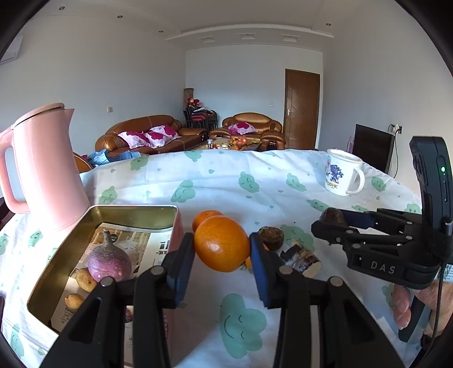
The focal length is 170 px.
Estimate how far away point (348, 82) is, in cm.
191.0
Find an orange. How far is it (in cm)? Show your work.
Pixel: (220, 242)
Opposite edges: (201, 222), (241, 264)
Apparent size = sqrt((241 - 201)^2 + (264 - 222)^2) = 58 px
Actual size ≈ 3.8 cm
Distance from the camera = focal length * actual size / apparent size = 170 * 3.8 / 58 = 11.1 cm
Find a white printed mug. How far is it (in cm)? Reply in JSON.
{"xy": [343, 166], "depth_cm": 32.1}
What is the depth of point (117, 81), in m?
2.06
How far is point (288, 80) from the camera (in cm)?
329.5
